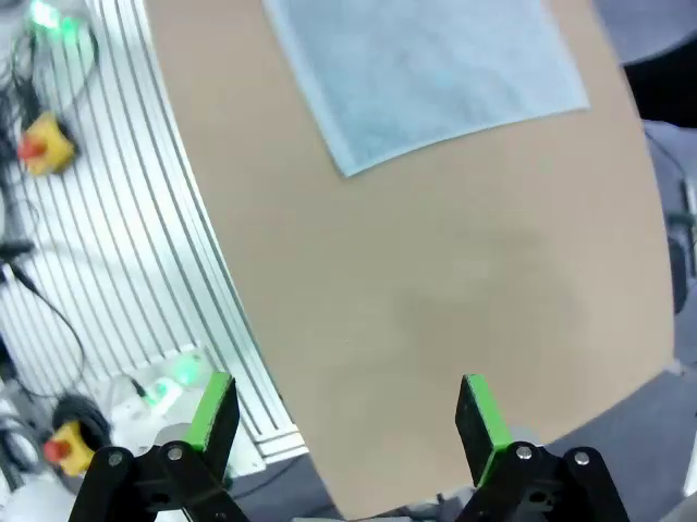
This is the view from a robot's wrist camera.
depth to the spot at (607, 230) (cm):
44.9
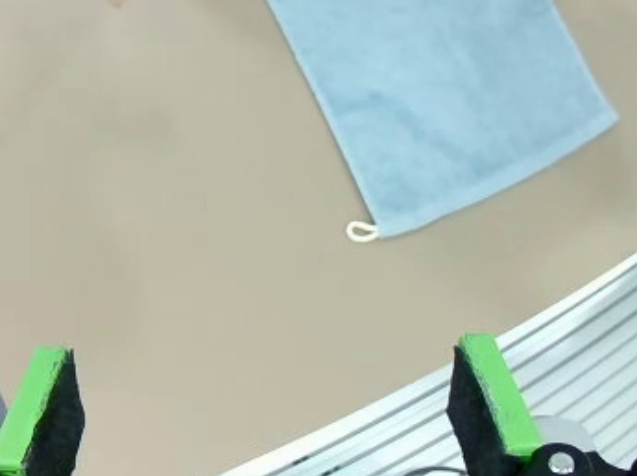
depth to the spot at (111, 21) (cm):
66.5
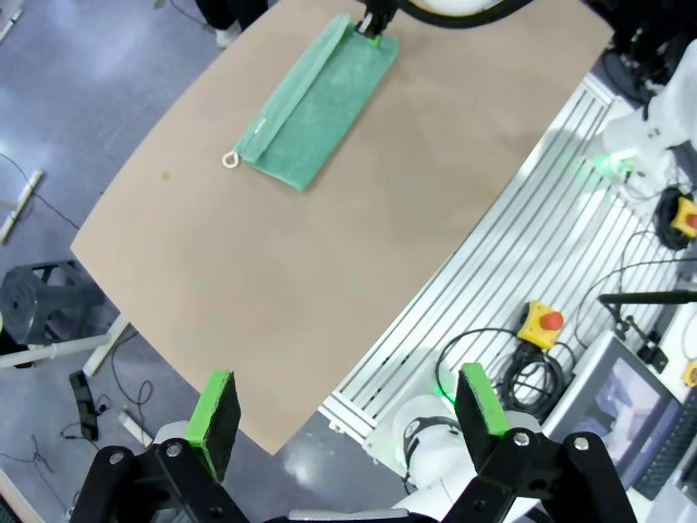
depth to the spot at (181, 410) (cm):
155.7
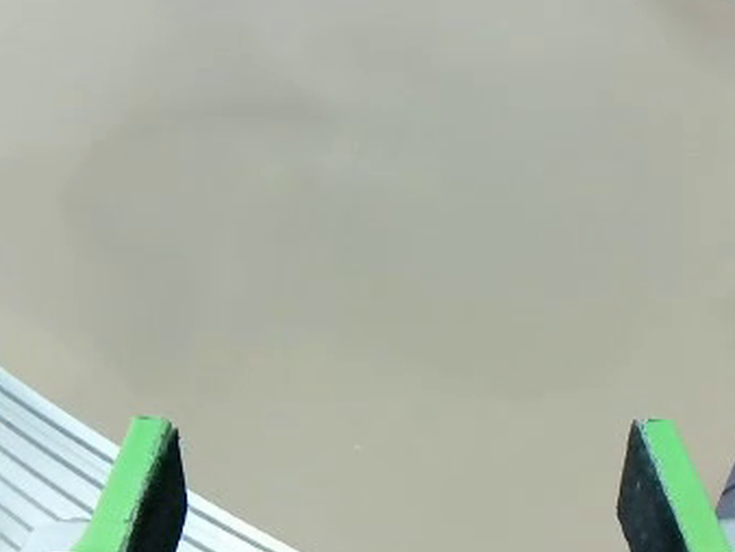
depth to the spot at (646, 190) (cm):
61.7
